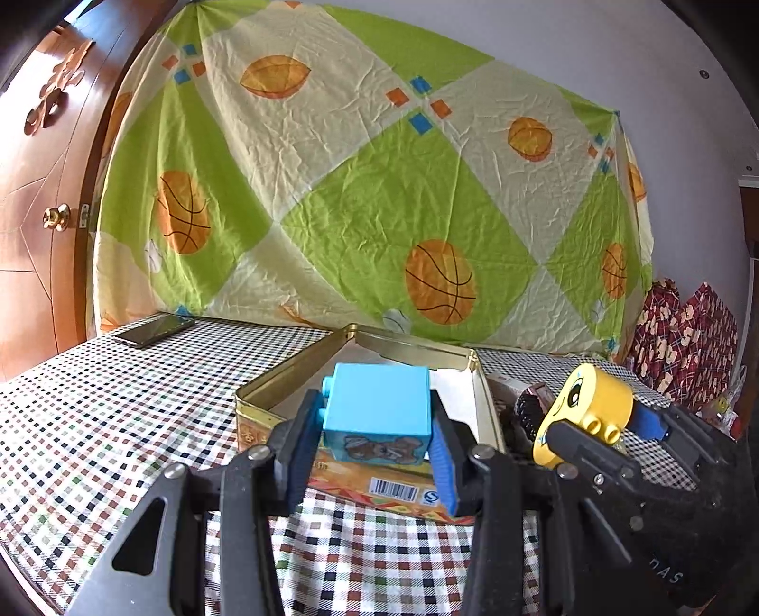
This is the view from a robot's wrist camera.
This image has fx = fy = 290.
Express the location of the dark phone relative to the camera as a 3D vector in cm, with the axes being x forward, y right, z up.

[40.4, -35.1, -0.4]

